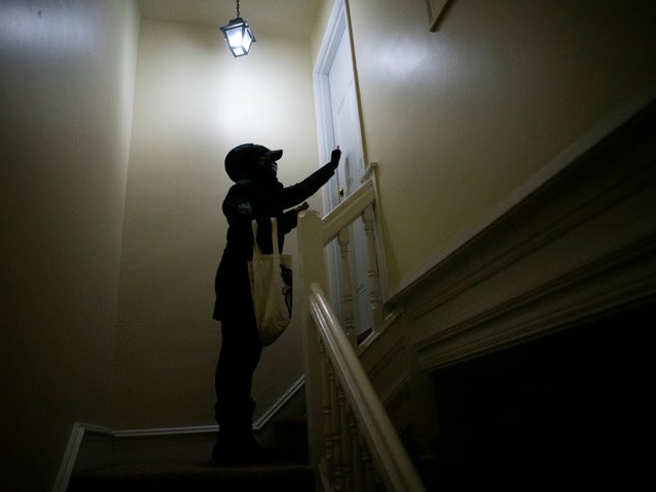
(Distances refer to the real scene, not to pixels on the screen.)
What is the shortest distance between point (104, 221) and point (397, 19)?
1737mm

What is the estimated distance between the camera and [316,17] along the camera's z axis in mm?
3925

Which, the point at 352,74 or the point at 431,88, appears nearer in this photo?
the point at 431,88

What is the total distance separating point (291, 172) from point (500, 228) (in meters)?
2.32

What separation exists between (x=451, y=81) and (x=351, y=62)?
5.44 ft

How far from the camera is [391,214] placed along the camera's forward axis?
2228 millimetres

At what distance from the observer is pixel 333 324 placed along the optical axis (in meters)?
1.55

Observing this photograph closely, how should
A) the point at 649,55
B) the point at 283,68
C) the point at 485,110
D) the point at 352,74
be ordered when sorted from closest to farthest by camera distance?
1. the point at 649,55
2. the point at 485,110
3. the point at 352,74
4. the point at 283,68

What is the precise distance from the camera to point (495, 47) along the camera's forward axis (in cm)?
149

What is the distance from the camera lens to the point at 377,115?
2461mm

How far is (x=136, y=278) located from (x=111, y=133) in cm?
86

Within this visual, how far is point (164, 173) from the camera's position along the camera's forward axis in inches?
129

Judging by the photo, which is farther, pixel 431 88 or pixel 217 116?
pixel 217 116

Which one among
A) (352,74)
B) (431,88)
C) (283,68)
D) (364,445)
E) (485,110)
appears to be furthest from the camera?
(283,68)

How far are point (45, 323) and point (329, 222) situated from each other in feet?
3.65

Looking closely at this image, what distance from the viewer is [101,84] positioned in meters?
2.46

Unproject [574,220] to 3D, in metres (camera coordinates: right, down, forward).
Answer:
(0.57, -0.06, 1.16)

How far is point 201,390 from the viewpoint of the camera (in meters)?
2.79

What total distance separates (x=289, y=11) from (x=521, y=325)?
3.38 metres

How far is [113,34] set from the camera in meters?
2.77

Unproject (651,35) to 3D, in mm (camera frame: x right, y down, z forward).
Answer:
(636, -414, 985)

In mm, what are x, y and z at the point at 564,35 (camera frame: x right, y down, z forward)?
(575, -513, 1216)
